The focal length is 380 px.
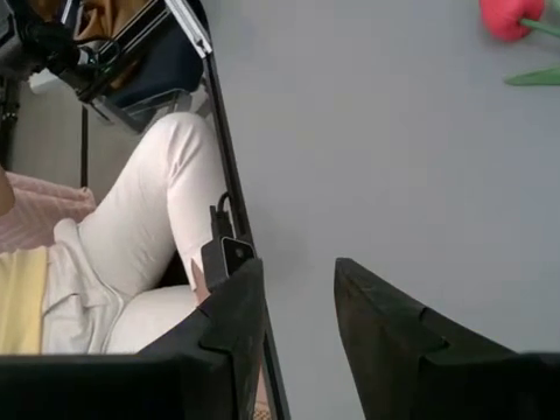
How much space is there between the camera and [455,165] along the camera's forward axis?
0.285 meters

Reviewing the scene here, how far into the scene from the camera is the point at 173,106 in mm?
1197

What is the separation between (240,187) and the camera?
389mm

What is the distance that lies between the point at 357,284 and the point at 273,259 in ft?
0.842

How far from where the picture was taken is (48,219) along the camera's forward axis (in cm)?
168.7

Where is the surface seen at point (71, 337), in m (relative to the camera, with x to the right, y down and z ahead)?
(-0.326, 0.200, 0.569)

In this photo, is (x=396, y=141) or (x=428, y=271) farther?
(x=396, y=141)

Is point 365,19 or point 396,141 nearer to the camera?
point 396,141

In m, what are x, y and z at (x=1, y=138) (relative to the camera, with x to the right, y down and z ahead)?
(-2.205, -0.568, 2.861)

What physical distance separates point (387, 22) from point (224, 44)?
0.212 m

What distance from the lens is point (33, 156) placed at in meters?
2.600

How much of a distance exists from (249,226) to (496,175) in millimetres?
209

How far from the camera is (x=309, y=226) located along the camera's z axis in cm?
33.2

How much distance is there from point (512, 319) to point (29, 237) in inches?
73.47

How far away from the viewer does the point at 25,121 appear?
2881 mm

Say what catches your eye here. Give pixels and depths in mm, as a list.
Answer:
- leg (138, 210): 599 mm

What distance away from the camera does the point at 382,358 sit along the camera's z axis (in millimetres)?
72

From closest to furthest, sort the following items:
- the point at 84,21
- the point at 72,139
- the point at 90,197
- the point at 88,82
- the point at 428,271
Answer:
1. the point at 428,271
2. the point at 88,82
3. the point at 84,21
4. the point at 90,197
5. the point at 72,139
